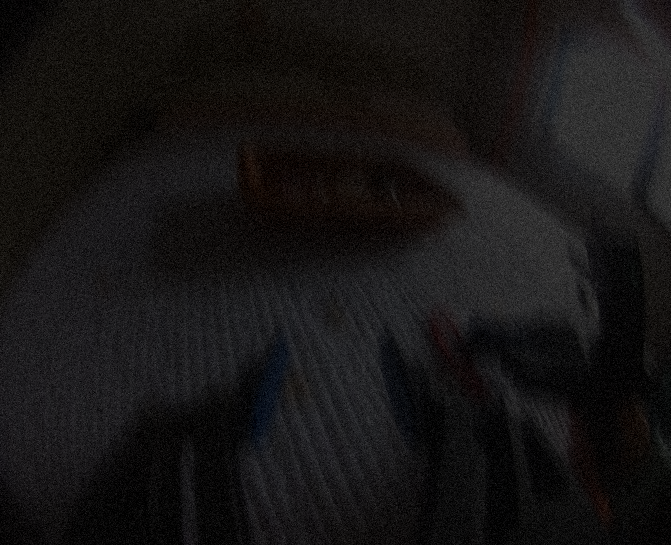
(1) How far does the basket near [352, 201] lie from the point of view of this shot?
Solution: It's about 23.7 centimetres away.
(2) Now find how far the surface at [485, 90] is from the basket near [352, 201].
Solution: Around 240.8 centimetres, point to point.
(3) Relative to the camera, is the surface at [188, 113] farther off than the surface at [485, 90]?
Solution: no
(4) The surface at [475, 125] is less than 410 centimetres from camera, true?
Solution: yes
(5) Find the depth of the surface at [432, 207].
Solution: Looks like 27.6 centimetres.
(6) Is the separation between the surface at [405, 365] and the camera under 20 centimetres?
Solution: yes
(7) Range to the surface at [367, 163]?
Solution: I'd say 40.2 centimetres.
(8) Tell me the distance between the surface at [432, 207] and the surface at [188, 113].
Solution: My estimate is 112.5 centimetres.
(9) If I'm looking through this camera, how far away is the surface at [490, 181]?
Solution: It's roughly 88.1 centimetres from the lens.
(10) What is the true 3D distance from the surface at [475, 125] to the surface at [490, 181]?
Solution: 141.8 centimetres
